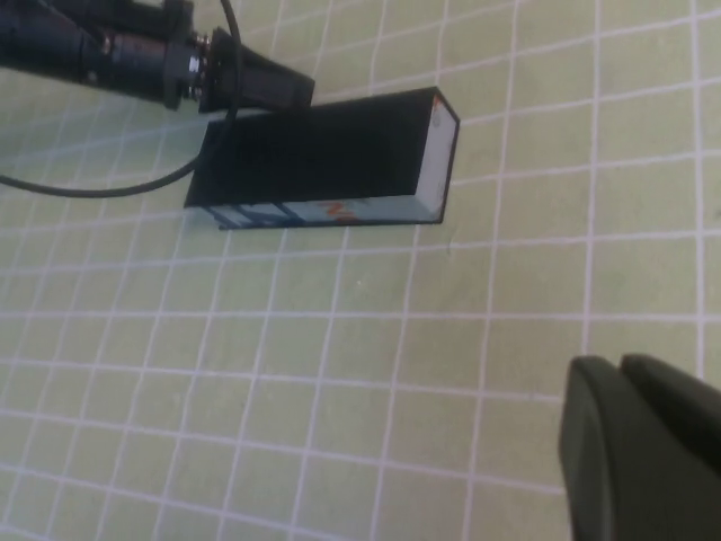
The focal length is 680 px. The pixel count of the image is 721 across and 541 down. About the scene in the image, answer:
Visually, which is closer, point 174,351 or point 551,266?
point 551,266

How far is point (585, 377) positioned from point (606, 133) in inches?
11.37

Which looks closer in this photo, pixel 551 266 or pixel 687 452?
pixel 687 452

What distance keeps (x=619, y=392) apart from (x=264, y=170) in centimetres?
35.4

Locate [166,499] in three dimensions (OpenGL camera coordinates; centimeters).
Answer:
(-12.0, -13.4, -42.9)

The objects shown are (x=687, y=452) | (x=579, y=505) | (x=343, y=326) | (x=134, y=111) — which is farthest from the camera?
(x=134, y=111)

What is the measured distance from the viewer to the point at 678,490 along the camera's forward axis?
74 mm

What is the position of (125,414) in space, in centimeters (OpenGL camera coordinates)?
(-16.1, -8.9, -47.7)

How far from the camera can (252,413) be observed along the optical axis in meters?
0.41

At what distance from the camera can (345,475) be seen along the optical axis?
370 mm

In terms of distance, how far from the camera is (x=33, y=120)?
0.71m

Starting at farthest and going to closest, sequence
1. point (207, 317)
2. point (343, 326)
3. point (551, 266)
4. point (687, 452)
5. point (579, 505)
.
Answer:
point (207, 317) > point (343, 326) > point (551, 266) > point (579, 505) > point (687, 452)

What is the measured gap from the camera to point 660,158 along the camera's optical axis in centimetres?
34.3

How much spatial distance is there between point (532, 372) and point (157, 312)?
28.5 cm

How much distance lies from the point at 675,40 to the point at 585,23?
0.178ft

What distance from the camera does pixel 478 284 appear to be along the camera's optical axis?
371 millimetres

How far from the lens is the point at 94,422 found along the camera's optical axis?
1.611 ft

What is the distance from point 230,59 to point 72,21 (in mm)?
90

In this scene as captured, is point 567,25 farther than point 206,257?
No

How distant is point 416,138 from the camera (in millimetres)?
380

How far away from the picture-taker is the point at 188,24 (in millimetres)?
417

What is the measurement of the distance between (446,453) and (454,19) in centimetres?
28.0

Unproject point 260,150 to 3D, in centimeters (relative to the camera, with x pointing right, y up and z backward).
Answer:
(-6.2, 8.6, -43.7)
